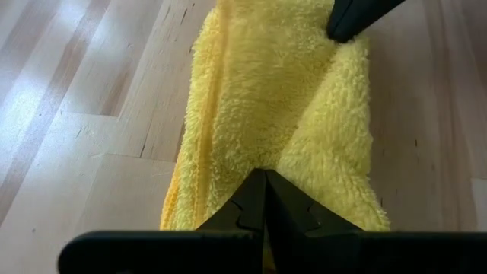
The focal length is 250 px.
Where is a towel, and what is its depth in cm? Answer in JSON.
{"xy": [278, 109], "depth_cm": 10.5}
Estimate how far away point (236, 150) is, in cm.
10.1
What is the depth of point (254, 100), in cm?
10.5
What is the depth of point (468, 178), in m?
0.10
